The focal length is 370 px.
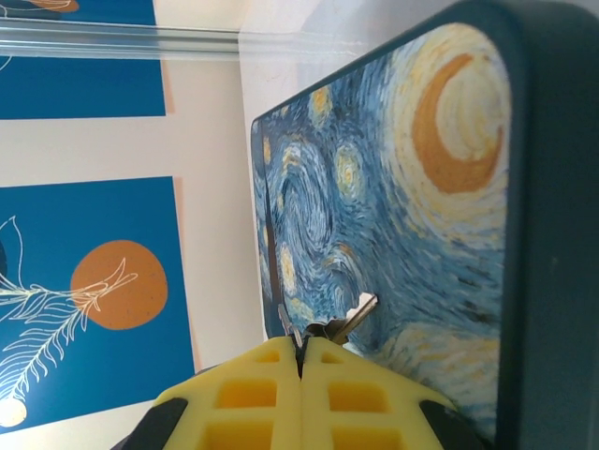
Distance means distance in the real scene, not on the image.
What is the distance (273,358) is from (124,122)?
2.170ft

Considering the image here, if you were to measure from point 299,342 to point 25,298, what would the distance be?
0.706 m

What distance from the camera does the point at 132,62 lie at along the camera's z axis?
629 mm

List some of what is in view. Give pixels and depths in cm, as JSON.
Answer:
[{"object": "key", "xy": [356, 317], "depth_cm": 9.1}]

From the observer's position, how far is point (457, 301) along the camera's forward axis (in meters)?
0.061

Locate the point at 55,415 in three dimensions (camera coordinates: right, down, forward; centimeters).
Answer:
(-42.7, 33.6, 64.3)

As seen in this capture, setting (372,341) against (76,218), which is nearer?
(372,341)

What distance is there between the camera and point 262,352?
0.081 metres

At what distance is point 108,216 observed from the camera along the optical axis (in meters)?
0.640

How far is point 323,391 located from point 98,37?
0.702 meters

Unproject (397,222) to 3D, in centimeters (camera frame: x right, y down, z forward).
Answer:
(1.9, 0.0, 7.2)

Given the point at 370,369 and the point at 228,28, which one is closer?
the point at 370,369

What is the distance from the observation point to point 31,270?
613 millimetres

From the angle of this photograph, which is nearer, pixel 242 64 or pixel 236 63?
pixel 242 64

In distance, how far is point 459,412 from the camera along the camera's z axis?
0.203 feet

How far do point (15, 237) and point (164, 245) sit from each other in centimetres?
23.4

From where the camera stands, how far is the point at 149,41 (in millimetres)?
612

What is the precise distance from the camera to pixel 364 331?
90 millimetres
